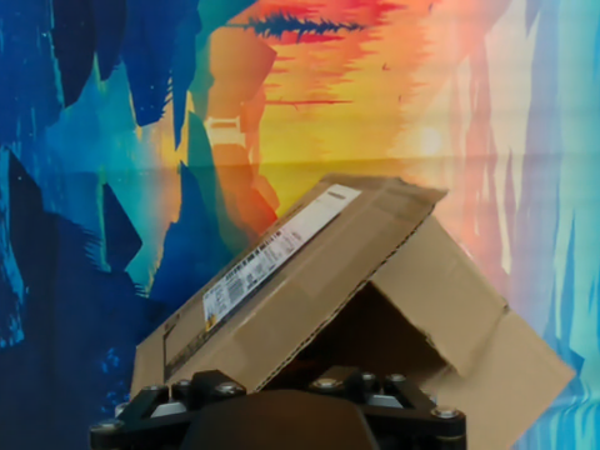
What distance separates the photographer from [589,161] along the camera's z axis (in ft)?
1.661

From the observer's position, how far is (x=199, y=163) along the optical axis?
439mm

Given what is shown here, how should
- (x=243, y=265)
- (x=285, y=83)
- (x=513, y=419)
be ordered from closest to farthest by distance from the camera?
(x=513, y=419)
(x=243, y=265)
(x=285, y=83)

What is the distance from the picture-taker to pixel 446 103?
47.5 cm

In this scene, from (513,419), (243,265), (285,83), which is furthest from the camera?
(285,83)

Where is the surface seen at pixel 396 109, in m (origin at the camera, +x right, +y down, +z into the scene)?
(0.079, -0.095, 0.467)

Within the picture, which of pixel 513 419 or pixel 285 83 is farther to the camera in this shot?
pixel 285 83

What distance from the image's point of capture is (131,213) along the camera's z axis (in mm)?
432

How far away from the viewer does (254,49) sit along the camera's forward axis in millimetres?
440

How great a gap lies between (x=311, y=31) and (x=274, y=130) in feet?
0.270

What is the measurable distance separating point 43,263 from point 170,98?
0.519ft

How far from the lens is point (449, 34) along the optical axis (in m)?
0.470

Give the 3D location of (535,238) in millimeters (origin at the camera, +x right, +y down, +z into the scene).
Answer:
(206, 12, 503)

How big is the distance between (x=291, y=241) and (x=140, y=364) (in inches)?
5.49

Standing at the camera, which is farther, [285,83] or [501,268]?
[501,268]

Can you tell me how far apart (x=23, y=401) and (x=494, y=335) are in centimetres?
34.8

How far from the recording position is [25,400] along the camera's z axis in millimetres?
429

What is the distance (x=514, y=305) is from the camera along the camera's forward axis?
504mm

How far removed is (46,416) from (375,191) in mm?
313

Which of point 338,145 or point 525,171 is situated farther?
point 525,171

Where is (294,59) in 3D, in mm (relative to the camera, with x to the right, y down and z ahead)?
(-5, -130, 447)

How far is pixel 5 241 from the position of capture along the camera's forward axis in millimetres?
416

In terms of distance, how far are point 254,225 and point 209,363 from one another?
18.8 cm
